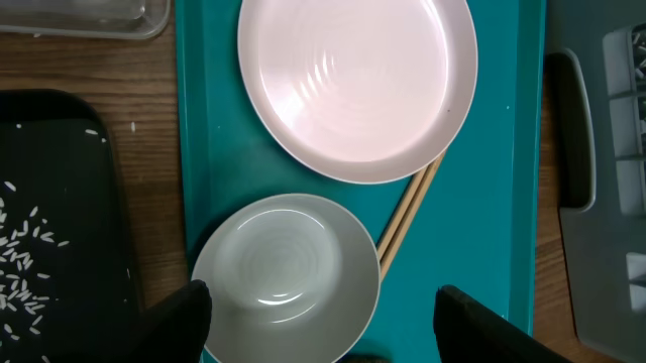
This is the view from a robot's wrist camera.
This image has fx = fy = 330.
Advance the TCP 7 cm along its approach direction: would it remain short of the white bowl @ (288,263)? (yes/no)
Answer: yes
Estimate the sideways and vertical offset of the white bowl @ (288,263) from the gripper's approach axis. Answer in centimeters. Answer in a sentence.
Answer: The sideways and vertical offset from the gripper's axis to the white bowl @ (288,263) is 2.6 cm left and 9.1 cm down.
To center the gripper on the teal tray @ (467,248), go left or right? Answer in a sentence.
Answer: In this image, the teal tray @ (467,248) sits on the gripper's right.
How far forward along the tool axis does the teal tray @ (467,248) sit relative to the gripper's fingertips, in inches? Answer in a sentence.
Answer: Looking down the gripper's axis, the fingertips are behind the teal tray @ (467,248) by 6.8 in.
